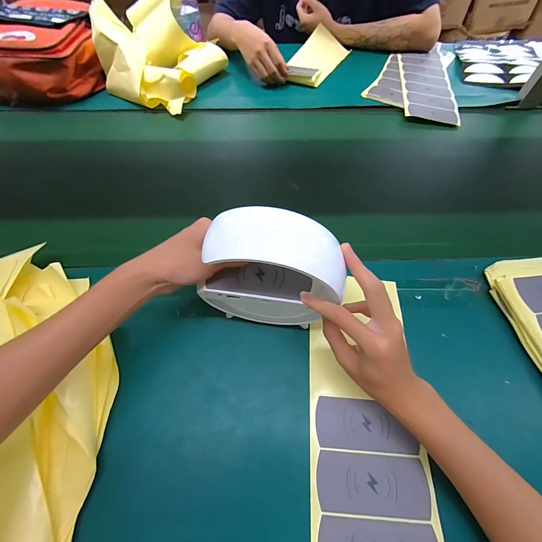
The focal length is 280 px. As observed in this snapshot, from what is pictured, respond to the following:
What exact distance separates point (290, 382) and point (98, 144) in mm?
548

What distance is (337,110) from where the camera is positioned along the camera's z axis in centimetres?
62.7

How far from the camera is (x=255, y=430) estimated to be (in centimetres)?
29.4

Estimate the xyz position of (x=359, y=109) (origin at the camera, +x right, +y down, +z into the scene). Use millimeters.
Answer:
(198, -361, 622)

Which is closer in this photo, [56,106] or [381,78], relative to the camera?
[56,106]

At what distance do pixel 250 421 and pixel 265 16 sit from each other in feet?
3.45

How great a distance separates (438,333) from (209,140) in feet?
1.78

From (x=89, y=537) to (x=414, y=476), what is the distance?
1.005 feet

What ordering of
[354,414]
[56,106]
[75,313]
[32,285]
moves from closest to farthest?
[75,313] < [354,414] < [32,285] < [56,106]

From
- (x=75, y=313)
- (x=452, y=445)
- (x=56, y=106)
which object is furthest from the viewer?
(x=56, y=106)

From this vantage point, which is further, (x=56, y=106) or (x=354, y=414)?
(x=56, y=106)

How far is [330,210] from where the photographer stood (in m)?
0.65

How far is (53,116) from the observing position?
54.9 centimetres

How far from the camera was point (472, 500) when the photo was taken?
0.778ft

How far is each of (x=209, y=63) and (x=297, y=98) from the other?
21.5 centimetres

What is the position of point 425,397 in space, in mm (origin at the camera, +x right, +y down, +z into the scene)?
(145, 119, 262)

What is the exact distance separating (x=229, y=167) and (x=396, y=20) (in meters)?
0.61

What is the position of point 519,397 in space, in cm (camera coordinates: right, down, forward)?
(28.2, 14.4, 31.5)

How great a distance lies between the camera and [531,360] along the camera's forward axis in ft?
1.07

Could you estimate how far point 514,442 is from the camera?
30.6 centimetres

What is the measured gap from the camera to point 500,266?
387 mm

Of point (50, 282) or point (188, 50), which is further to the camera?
point (188, 50)

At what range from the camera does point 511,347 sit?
33.9 cm
